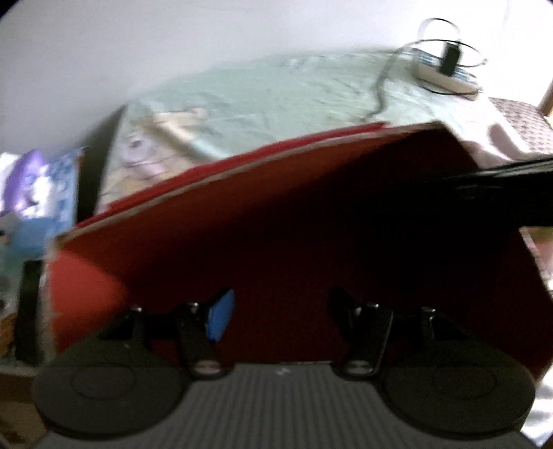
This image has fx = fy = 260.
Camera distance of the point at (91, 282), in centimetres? 15.0 cm
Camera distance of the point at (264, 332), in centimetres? 20.7 cm
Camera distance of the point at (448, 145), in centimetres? 15.1 cm
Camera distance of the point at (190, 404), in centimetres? 4.4 cm
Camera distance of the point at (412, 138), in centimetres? 15.8 cm
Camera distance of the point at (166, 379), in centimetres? 5.1 cm
